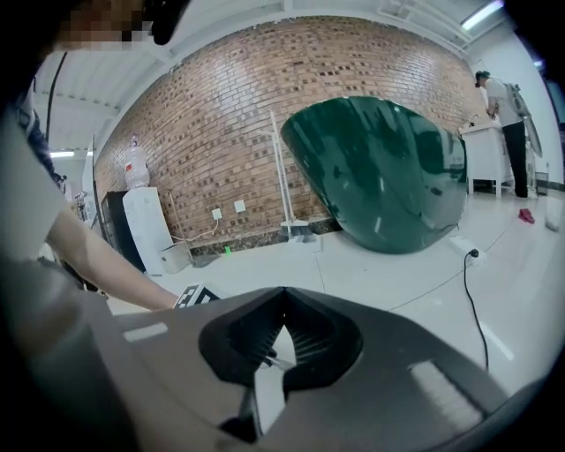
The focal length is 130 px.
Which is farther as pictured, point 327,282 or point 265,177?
point 265,177

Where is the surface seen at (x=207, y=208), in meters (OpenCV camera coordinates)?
(-0.726, -0.137, 1.137)

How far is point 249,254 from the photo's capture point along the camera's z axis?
1036mm

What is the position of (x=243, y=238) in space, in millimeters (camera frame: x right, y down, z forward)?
(-371, 136, 1149)

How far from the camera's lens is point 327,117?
0.35 metres

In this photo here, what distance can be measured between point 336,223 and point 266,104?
1.13 m

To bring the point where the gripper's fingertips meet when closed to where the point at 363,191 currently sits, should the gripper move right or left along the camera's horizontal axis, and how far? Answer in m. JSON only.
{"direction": "right", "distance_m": 0.293}

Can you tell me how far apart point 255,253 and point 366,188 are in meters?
0.88

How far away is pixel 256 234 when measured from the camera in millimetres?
1127

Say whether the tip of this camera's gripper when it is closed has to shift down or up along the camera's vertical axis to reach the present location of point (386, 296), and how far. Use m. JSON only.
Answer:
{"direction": "down", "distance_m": 0.191}

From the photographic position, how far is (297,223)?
3.092 feet

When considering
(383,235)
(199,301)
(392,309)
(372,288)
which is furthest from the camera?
(383,235)

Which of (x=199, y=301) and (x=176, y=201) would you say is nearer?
(x=199, y=301)

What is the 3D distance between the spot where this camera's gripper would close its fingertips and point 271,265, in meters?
0.71

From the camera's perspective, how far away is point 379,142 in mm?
327

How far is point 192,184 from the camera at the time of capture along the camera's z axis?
1092 millimetres

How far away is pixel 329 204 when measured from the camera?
0.63 m

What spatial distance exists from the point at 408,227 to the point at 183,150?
1753 millimetres

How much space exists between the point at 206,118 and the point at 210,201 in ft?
2.55

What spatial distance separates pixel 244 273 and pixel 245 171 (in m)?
0.77

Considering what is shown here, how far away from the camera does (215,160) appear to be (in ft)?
3.34

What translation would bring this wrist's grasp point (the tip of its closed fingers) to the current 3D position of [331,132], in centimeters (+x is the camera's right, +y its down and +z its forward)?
(15.8, -34.9, 26.9)

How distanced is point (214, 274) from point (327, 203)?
0.84 m

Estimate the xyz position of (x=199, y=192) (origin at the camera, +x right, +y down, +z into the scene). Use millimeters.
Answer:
(-802, -285, 1106)

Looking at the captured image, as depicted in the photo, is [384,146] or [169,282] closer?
[384,146]

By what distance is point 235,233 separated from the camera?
1169 millimetres

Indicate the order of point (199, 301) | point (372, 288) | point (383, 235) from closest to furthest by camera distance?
point (199, 301) → point (372, 288) → point (383, 235)
